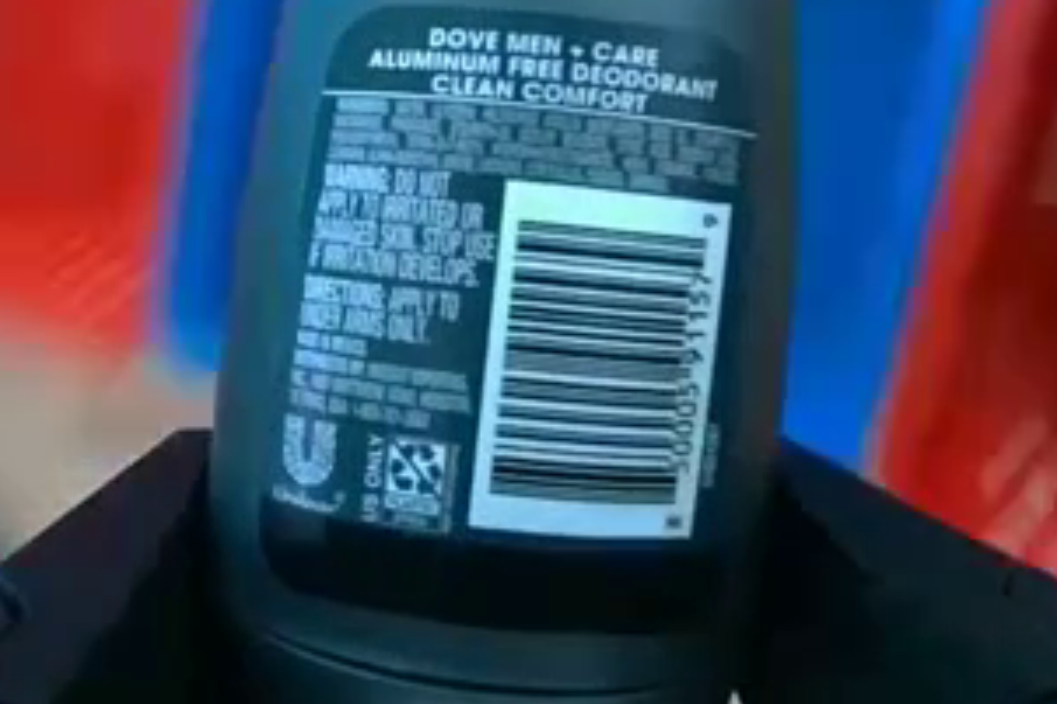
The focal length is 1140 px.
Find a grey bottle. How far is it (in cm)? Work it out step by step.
Location: (502, 376)
Opposite edges: (238, 279), (786, 325)
Size in pixels = √((786 − 238)² + (325 − 279)²) = 550 px
Real size ≈ 4.0 cm
Distance = focal length × real size ÷ size in pixels = 1140 × 4.0 ÷ 550 = 8.3 cm
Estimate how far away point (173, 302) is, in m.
0.195
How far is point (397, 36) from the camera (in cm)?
7.8
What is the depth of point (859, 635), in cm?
7.6
